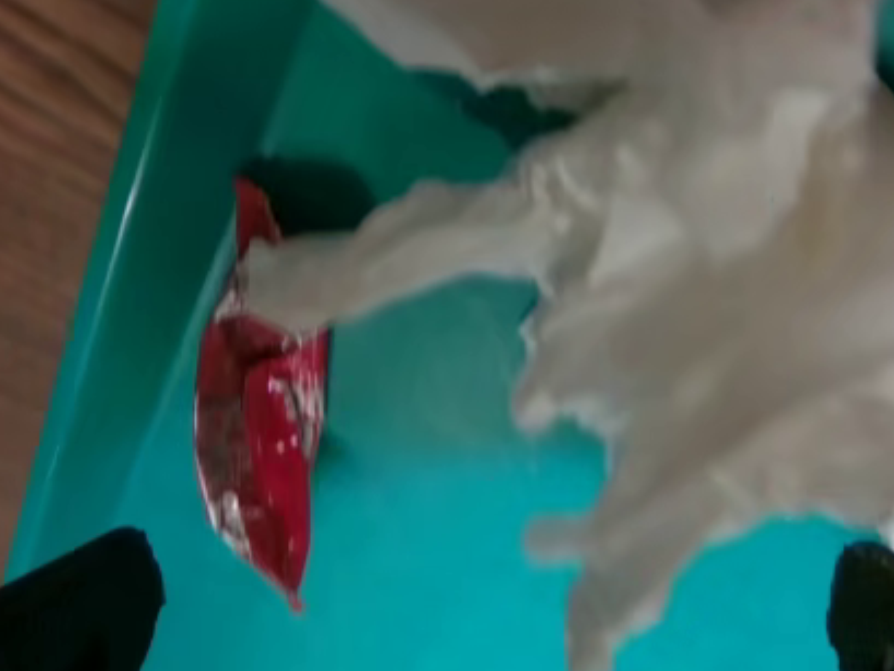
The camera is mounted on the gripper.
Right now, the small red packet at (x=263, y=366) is 6.4cm from the gripper tips.
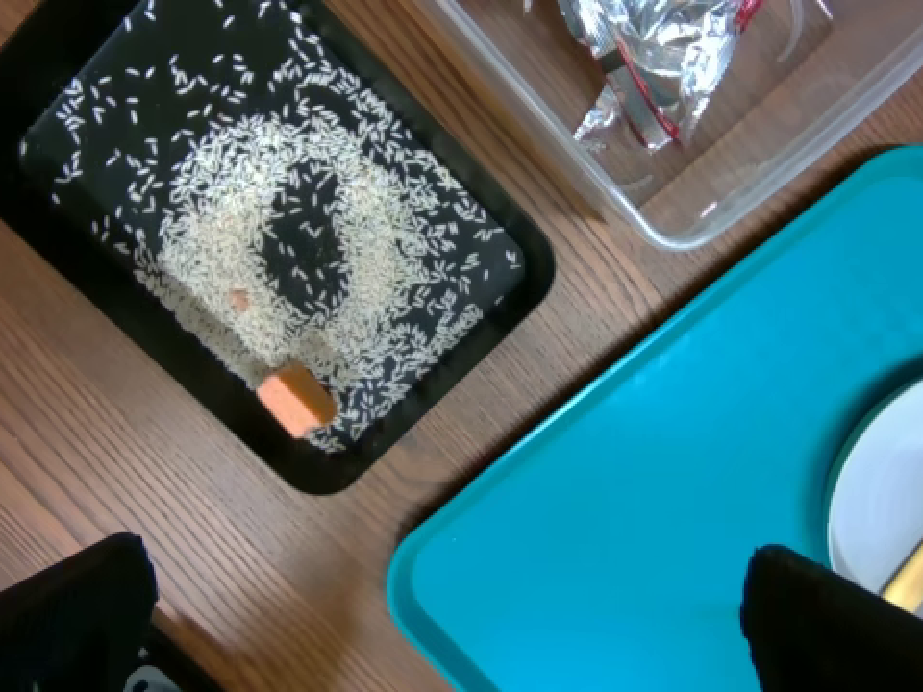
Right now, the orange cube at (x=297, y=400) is 24.1cm from the gripper tips.
